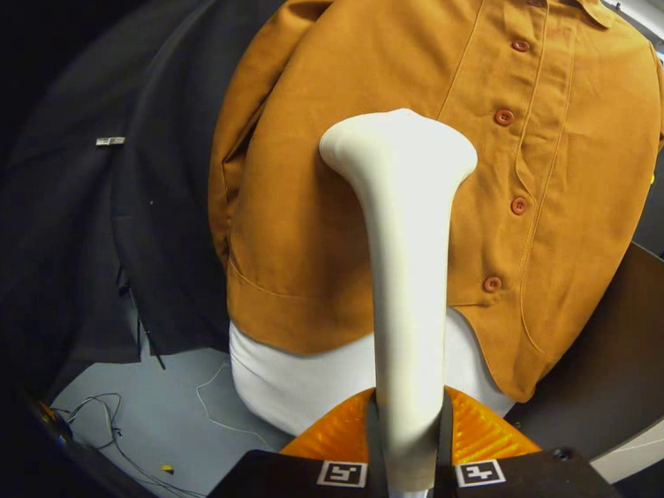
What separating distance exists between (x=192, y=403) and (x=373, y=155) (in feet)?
4.071

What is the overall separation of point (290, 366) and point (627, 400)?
31.4 cm

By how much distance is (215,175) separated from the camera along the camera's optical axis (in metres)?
0.273

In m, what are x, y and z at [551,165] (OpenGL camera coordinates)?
(0.165, 0.082, -0.171)

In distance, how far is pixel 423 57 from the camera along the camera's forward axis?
173 millimetres

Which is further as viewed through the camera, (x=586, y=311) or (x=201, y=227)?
(x=201, y=227)

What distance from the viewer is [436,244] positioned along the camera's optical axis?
116mm

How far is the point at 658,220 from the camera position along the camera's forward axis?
436mm

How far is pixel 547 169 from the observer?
17.2 centimetres

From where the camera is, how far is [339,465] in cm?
6.3

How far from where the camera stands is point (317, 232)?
0.221 metres

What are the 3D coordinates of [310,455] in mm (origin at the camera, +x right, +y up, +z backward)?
(-14, -79, -75)

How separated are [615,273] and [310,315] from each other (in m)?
0.289

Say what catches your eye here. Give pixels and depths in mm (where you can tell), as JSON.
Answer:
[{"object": "dark brown panel", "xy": [635, 353], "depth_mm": 117}, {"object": "white garment steamer", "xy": [406, 291], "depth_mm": 110}, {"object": "mustard-brown buttoned shirt", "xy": [291, 174], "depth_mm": 212}, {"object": "black booth wall", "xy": [149, 230]}, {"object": "grey floor", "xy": [186, 407]}, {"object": "white form", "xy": [292, 380], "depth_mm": 265}]

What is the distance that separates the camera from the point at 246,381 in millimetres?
280

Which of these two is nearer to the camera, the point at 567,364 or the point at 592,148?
the point at 592,148

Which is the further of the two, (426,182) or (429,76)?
(429,76)

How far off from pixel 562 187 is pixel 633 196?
0.282 feet
